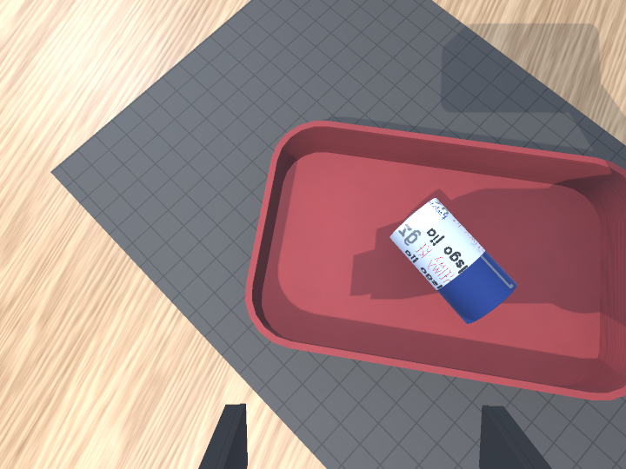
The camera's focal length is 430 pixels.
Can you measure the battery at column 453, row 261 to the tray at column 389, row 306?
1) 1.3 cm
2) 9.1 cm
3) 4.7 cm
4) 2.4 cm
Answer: 3)
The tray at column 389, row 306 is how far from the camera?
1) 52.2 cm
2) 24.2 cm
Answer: 2)
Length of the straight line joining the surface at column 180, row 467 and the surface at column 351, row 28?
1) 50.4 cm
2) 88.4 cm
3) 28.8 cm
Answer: 3)
